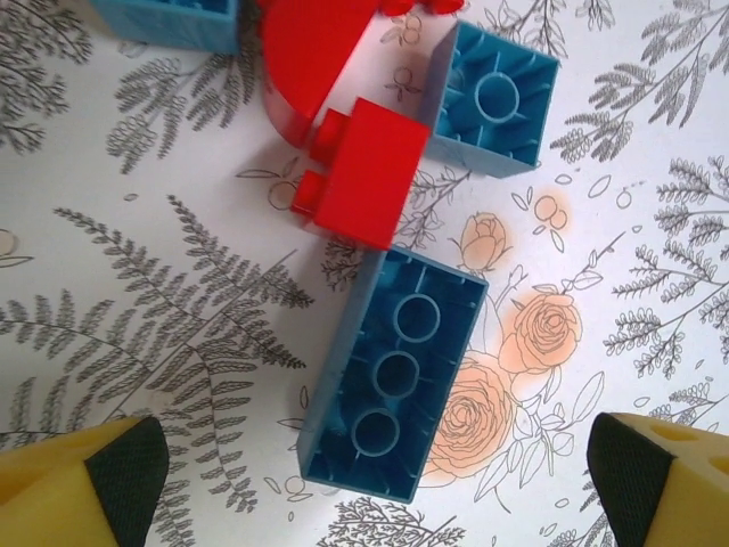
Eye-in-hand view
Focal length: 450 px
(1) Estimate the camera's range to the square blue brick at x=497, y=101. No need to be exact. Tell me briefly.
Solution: Depth: 0.13 metres.
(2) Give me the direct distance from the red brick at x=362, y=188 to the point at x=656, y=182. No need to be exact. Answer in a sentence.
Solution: It's about 0.12 metres.
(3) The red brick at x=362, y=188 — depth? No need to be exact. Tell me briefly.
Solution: Depth: 0.10 metres.
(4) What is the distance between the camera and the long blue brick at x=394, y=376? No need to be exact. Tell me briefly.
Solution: Close to 0.12 metres.
